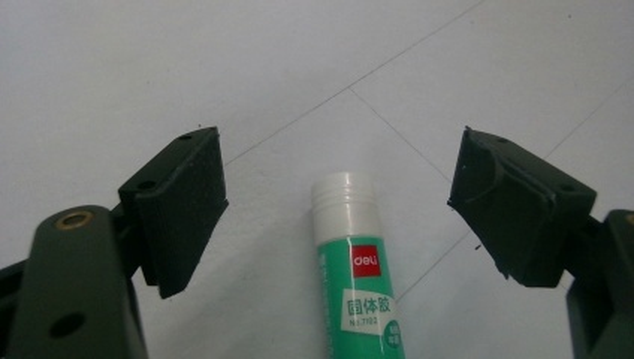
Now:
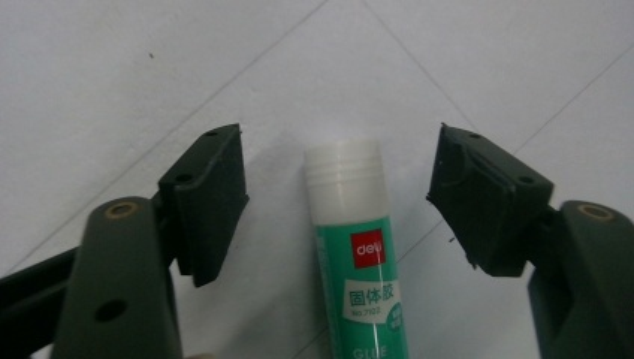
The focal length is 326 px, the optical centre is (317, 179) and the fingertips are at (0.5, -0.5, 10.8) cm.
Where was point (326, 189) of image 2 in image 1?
[326, 211]
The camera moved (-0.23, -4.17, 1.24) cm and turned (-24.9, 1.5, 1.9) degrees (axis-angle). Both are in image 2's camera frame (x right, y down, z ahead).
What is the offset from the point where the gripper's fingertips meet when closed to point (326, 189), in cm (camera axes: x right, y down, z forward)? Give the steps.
Match in image 1: (326, 211)
Lens distortion: small
Without the rotation = (326, 211) rotated by (24.9, -1.5, -1.9) degrees = (316, 65)
Shift in y = 65 - 189 = -124 px
Pixels from centre = 65 - 179 = -114 px
Depth = (focal length * move down - pixels from centre * move ahead) / shift = (326 * (-4.17) - (-114) * 1.24) / (-124) = (-1359.42 - (-141.36)) / (-124) = -1218.06 / (-124) = 9.8 cm
Right of the camera = (x - centre x) * depth / focal length = (326 - 317) * 9.8 / 326 = 0.3 cm
Down from the camera = (y - centre y) * depth / focal length = (189 - 179) * 9.8 / 326 = 0.3 cm
From the fingertips = (right, down, depth) - fingertips = (0.3, 0.3, 9.8) - (0.5, -0.5, 10.8) = (-0.2, 0.8, -1.0) cm
Between the fingers? yes
